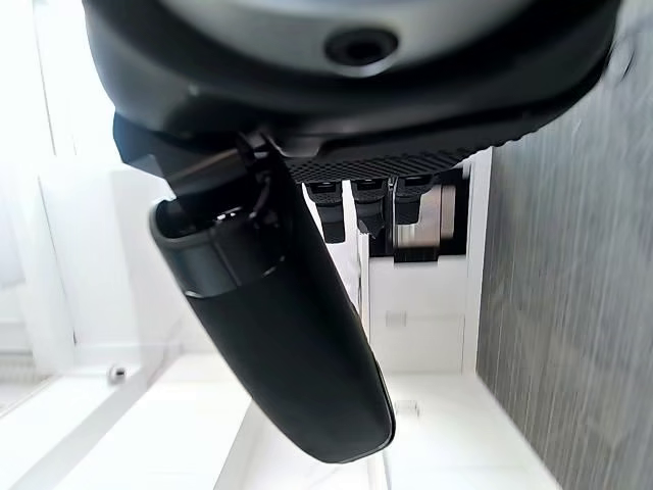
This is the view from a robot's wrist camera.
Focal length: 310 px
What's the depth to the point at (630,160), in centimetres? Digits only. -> 93.8
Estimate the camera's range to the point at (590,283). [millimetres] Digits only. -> 1112
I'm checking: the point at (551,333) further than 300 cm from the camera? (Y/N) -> N
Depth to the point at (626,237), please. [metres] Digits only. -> 0.957
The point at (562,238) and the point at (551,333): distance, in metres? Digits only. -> 0.414
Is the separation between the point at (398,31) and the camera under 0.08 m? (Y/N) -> Y
